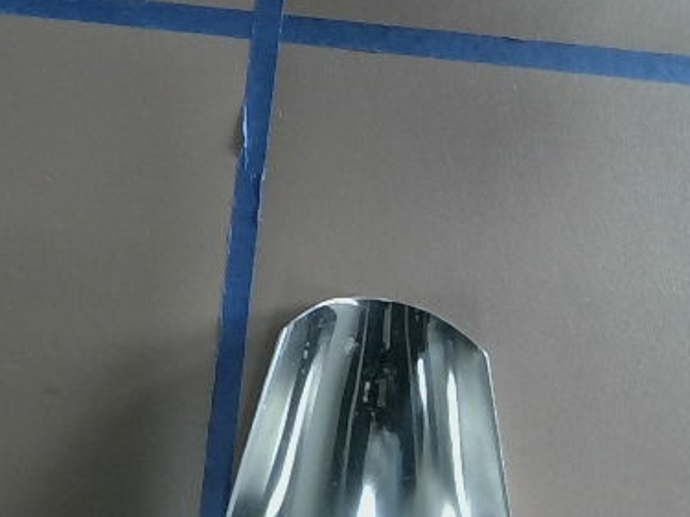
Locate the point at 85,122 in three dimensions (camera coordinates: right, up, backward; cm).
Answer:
(-9.3, 4.9, -29.8)

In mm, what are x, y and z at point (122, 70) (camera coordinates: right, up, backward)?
(-79, 67, -299)

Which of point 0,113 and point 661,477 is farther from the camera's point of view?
point 661,477

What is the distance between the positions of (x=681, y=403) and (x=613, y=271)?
54 mm

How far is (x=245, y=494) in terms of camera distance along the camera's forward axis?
0.288m

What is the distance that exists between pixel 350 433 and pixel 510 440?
6.2 centimetres

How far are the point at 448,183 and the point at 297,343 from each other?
7.9 cm

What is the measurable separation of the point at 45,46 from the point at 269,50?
8.0cm

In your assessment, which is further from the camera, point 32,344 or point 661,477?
point 661,477

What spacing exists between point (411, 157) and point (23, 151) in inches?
5.48

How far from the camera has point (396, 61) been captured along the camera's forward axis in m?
0.307

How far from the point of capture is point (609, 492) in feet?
1.042

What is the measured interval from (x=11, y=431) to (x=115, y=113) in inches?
4.76

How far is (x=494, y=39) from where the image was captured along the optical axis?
0.310 metres

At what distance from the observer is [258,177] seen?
30.4 cm

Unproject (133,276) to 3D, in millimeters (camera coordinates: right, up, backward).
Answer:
(-76, -7, -301)

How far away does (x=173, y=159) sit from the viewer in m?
0.301

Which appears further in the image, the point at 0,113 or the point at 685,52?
the point at 685,52

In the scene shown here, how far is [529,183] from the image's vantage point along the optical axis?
312mm

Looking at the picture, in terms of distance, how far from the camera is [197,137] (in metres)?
0.302

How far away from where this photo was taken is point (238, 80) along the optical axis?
0.303 metres
